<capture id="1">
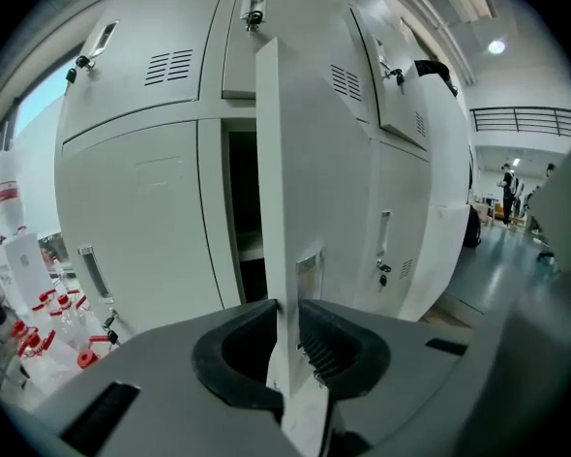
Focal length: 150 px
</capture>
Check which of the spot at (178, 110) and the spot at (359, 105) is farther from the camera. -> spot at (359, 105)
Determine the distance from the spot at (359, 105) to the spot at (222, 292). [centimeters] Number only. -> 42.3
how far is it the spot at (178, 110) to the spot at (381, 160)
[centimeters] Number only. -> 36.4
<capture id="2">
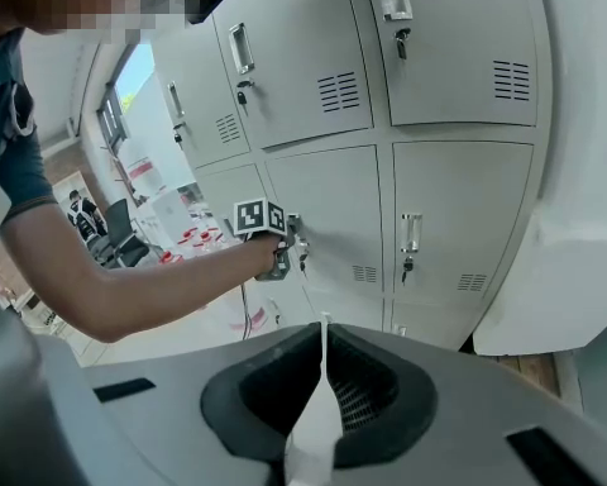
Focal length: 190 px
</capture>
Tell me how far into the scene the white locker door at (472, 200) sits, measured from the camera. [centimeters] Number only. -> 27.2
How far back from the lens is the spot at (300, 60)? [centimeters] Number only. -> 25.3
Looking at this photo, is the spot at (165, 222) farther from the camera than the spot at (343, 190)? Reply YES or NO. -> YES
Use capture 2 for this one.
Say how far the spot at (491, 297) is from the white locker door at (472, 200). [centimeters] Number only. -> 31.2
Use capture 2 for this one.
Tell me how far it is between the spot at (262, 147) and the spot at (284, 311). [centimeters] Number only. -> 77.9
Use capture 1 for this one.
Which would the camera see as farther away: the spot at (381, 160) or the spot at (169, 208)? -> spot at (381, 160)
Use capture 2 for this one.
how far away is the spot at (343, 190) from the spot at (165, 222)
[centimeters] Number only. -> 157.4
